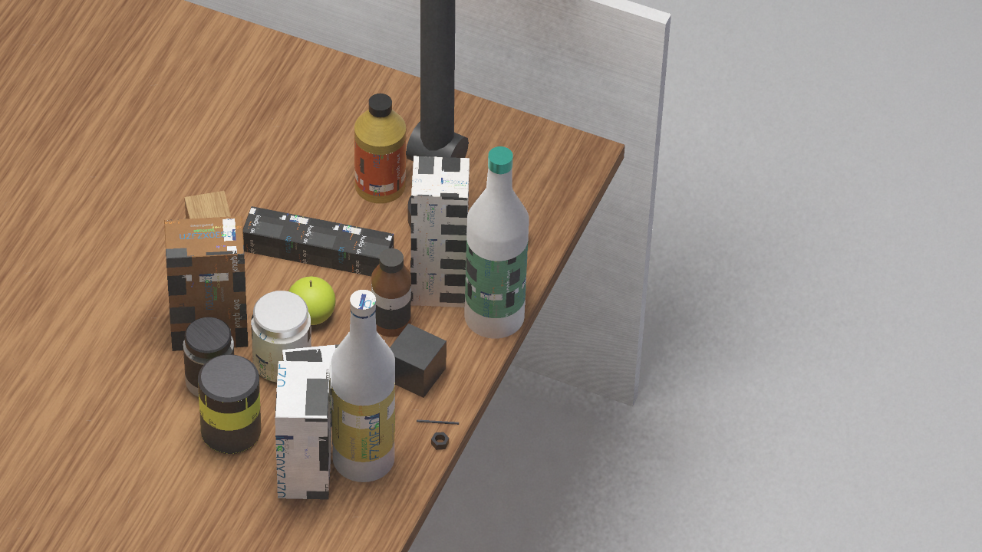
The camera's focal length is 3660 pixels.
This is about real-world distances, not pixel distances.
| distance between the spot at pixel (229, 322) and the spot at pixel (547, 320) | 0.88 m. |
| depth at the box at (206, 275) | 4.47 m. |
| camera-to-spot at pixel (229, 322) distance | 4.55 m. |
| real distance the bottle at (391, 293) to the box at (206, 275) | 0.23 m. |
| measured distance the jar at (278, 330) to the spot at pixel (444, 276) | 0.24 m. |
